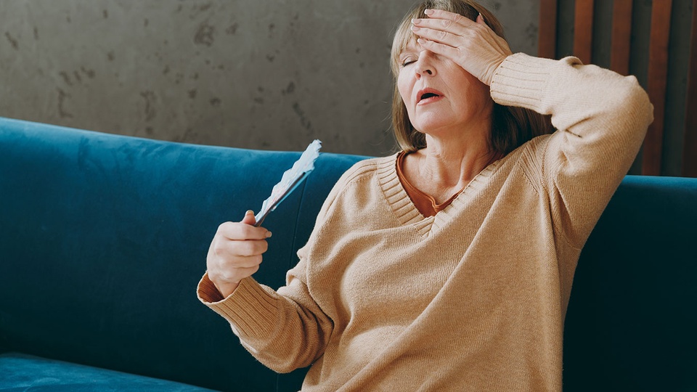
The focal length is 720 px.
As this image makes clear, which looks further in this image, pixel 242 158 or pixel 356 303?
pixel 242 158

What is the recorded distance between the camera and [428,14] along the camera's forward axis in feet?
4.44

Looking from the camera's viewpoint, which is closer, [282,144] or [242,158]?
[242,158]

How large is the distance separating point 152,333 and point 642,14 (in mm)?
1633

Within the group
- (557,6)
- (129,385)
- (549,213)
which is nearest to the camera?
(549,213)

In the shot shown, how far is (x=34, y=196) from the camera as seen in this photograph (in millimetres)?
1935

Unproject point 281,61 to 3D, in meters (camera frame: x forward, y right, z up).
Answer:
(2.43, -0.23, 0.45)

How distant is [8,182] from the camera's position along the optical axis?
195 cm

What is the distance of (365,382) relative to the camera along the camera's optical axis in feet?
4.35

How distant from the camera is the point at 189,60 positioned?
98.7 inches

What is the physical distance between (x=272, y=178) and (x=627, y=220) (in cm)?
81

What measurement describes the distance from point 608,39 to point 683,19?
0.67 feet

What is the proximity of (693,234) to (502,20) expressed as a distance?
3.38 feet

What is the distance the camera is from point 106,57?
258 centimetres

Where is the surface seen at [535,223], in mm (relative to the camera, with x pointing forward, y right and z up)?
(1264, 327, -48)

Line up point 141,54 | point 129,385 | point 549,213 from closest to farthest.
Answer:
point 549,213 < point 129,385 < point 141,54

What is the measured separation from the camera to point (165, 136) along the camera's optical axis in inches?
102

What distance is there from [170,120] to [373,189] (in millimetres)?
1345

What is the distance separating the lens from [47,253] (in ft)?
6.24

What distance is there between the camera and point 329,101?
7.93 feet

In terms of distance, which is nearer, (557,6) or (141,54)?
(557,6)

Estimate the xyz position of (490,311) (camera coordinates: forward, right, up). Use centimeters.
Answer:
(128, 25, -20)

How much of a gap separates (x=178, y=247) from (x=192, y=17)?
1.01 meters
